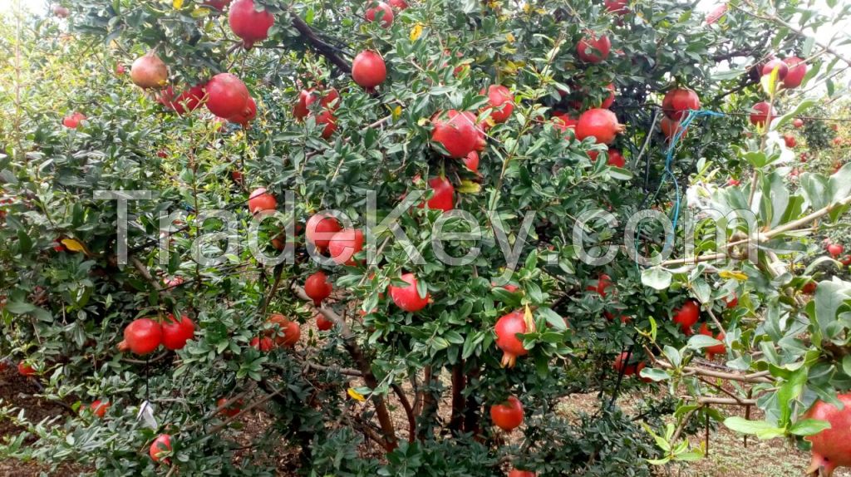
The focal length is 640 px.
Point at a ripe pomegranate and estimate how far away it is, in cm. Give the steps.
Location: (510, 337)
Edge pixels: (509, 366), (512, 311)
Size in pixels = √((512 - 509)² + (366 - 311)²) = 55 px
Physical size ≈ 9.6 cm
Depth = focal length · physical size / size in pixels = 640 · 9.6 / 55 = 111.7 cm
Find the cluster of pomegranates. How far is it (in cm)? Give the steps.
Location: (156, 334)
Edge pixels: (118, 343), (194, 327)
Size in pixels = √((194 - 118)² + (343 - 327)²) = 78 px
Physical size ≈ 16.1 cm
Depth = focal length · physical size / size in pixels = 640 · 16.1 / 78 = 132.1 cm
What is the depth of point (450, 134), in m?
1.160
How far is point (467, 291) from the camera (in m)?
1.192
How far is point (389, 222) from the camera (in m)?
1.210
